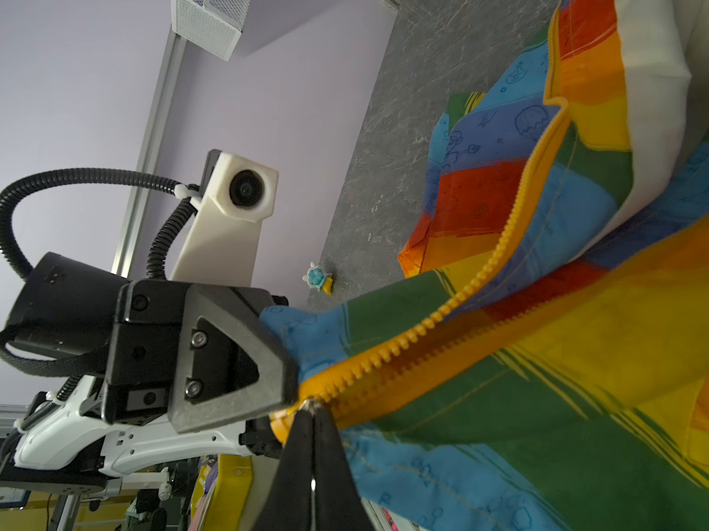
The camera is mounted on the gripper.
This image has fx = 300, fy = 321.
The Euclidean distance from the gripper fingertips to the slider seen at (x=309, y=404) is 0.009 m.
